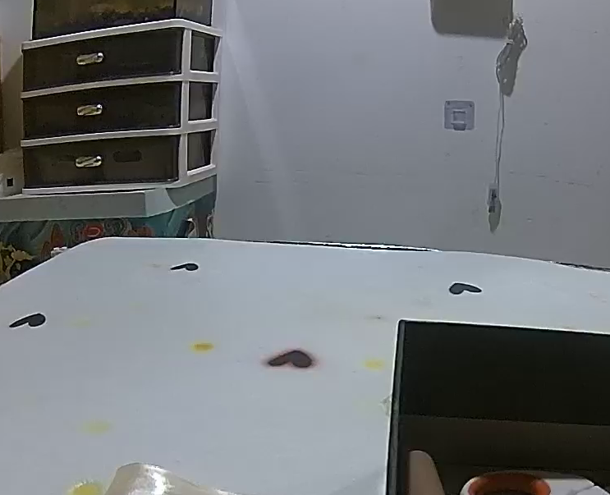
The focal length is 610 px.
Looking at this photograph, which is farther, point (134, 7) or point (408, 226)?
point (408, 226)

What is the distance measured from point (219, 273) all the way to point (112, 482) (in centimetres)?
30.7

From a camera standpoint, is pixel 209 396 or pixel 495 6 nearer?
pixel 209 396

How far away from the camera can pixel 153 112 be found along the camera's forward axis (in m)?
1.015

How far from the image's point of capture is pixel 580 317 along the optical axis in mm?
444

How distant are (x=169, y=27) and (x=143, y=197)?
0.290m

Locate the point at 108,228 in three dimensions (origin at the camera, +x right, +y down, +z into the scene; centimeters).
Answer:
(-32.4, -4.1, 98.1)

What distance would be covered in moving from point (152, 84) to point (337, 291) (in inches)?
26.20

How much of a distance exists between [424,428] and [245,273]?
313mm

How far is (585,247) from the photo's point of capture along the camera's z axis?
1.118 metres

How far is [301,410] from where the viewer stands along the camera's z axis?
12.23 inches

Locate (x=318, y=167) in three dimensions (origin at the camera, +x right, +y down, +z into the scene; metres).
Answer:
(0.025, -0.159, 1.203)

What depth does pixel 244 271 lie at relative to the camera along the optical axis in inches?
21.46

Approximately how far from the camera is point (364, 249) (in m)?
0.612

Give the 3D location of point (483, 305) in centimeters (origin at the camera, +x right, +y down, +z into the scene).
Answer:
(13.9, 4.4, 46.5)

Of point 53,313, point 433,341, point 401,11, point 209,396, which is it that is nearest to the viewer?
point 433,341

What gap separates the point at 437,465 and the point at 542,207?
0.982 metres

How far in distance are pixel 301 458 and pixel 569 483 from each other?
12.0 centimetres

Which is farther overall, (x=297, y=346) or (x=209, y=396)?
(x=297, y=346)

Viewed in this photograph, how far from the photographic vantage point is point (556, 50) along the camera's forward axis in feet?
3.444

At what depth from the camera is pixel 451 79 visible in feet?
3.639

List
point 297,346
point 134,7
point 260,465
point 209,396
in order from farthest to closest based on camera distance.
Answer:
point 134,7 > point 297,346 > point 209,396 > point 260,465

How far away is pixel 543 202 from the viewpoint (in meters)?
1.122
